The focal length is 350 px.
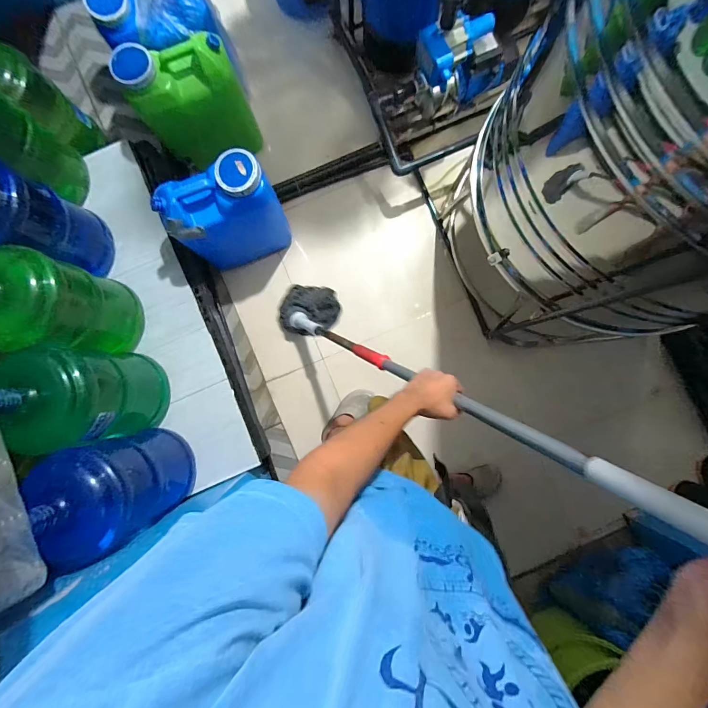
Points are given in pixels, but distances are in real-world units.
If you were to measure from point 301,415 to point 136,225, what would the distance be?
2.763 feet

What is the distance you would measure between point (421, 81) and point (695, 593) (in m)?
1.319

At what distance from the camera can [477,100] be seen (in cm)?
124.3

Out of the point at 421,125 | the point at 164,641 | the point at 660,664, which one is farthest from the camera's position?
the point at 421,125

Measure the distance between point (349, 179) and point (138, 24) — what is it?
2.391ft

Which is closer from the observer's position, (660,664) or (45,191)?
(660,664)

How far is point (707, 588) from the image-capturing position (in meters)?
0.290

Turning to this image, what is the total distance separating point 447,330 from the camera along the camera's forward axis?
1.379 metres

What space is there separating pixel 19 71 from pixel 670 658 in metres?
1.772

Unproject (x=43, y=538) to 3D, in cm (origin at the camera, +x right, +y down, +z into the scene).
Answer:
(-61.1, 36.2, 70.7)

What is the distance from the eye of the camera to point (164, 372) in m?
1.137

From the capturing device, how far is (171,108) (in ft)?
3.389

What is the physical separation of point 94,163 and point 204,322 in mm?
627

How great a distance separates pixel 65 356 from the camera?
825 mm

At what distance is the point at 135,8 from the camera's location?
3.131ft

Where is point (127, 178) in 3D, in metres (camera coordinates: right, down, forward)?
(-0.726, -0.564, 1.132)

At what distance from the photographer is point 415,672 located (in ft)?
0.596

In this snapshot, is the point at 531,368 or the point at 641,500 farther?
the point at 531,368

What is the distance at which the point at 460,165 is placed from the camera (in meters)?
1.292

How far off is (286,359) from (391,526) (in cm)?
104.6

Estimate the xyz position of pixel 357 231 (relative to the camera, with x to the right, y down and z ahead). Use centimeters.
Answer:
(1.4, -47.9, 136.3)

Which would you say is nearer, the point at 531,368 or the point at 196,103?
the point at 196,103

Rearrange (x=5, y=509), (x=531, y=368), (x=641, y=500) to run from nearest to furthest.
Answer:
(x=641, y=500) < (x=5, y=509) < (x=531, y=368)
